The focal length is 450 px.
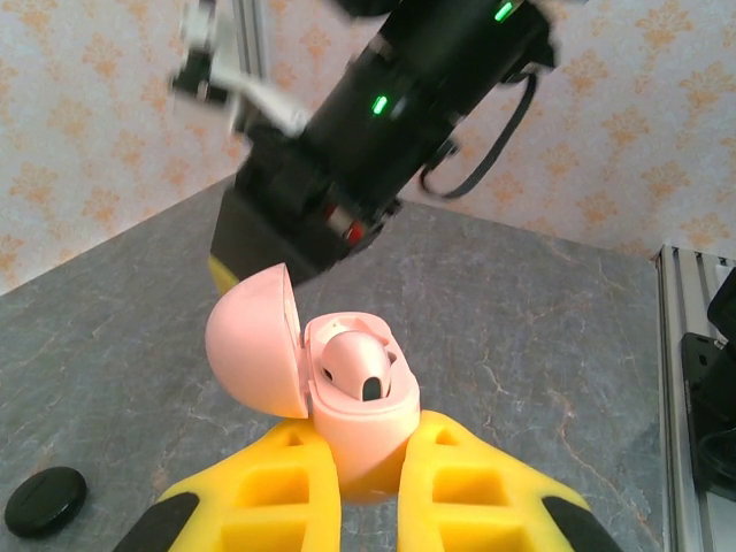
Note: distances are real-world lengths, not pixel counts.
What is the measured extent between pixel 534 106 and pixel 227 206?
582mm

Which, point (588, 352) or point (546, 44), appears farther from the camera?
point (588, 352)

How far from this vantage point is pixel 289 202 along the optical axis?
0.190 metres

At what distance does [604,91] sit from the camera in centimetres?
60.3

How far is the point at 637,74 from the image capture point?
57.7 centimetres

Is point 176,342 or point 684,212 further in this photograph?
point 684,212

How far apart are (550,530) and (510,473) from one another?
0.040 feet

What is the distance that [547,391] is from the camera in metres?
0.437

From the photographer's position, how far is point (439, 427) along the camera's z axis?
8.0 cm

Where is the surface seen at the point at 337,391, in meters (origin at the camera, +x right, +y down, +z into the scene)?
(-0.004, 0.020, 0.080)

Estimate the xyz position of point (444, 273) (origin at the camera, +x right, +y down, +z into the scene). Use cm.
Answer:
(10.7, -0.5, 59.3)

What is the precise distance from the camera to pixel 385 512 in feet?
1.109

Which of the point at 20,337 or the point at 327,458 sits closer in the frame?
the point at 327,458

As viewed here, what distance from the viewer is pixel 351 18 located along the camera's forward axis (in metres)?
0.183

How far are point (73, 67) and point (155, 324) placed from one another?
350 millimetres

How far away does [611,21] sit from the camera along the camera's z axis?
0.563 m

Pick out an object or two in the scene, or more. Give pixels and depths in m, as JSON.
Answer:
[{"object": "lid", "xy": [259, 339], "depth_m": 0.074}, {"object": "open pink case", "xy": [345, 412], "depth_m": 0.076}]

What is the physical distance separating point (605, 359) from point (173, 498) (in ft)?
1.652
